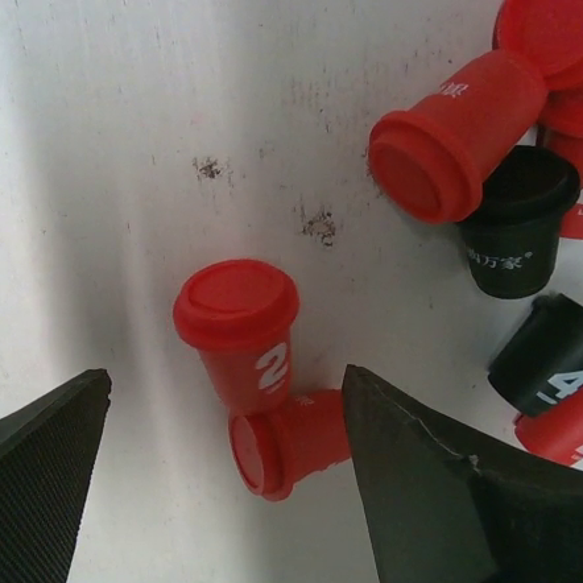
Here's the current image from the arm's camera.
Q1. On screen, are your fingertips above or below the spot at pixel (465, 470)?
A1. Above

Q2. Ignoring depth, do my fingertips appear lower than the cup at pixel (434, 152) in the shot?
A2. Yes

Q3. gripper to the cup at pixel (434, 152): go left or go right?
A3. Right

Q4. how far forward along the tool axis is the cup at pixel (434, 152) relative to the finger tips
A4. 3.6 cm

